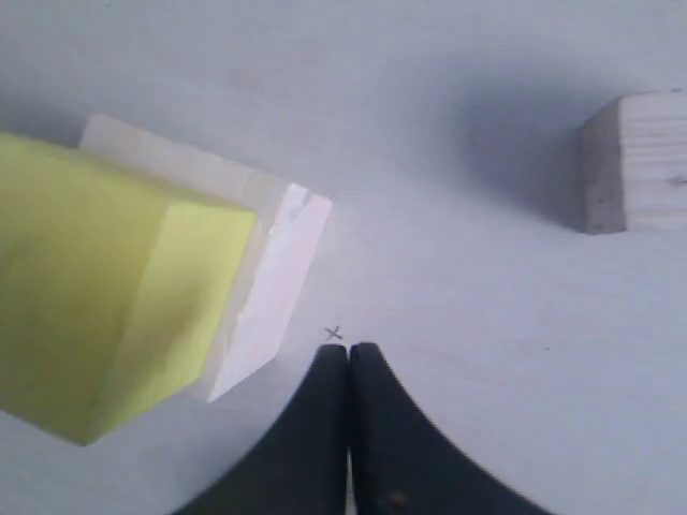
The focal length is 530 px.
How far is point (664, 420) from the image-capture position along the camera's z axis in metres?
0.228

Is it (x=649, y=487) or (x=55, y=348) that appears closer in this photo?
(x=55, y=348)

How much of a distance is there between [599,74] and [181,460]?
268 mm

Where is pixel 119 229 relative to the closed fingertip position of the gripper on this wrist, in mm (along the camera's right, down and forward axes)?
(-52, -35, 1)

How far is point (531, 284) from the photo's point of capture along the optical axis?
0.780ft

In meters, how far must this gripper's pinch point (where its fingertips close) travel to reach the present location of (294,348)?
0.140

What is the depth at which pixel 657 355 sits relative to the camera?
0.751 ft

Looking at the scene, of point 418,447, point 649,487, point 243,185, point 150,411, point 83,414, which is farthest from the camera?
point 150,411

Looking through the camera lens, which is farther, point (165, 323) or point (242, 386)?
point (242, 386)

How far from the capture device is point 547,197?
0.778 feet

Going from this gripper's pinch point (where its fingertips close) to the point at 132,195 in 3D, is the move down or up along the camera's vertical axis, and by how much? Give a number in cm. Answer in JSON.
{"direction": "up", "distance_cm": 4.3}

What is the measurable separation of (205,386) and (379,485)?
0.124m

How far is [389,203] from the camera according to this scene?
0.249m

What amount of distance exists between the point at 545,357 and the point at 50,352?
0.196m

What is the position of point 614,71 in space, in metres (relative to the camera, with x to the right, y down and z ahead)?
(0.119, -0.072, 0.233)

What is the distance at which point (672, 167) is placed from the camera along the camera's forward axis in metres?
0.184

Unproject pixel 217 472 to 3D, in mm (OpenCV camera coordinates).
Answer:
(-61, 116, 263)

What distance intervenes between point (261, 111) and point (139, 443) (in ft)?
0.585

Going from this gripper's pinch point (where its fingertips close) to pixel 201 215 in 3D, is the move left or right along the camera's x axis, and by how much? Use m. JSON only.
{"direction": "left", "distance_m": 0.038}

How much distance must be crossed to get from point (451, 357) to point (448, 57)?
139mm

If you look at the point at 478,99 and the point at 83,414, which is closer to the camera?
the point at 83,414

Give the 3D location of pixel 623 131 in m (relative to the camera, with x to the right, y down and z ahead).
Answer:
(0.099, -0.037, 0.187)

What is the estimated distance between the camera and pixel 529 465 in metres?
0.237

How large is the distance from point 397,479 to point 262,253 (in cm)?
11.6

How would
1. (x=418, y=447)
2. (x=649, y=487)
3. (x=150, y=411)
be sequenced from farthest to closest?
(x=150, y=411) > (x=649, y=487) > (x=418, y=447)

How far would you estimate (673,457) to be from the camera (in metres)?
0.227

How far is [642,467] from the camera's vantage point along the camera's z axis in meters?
0.229
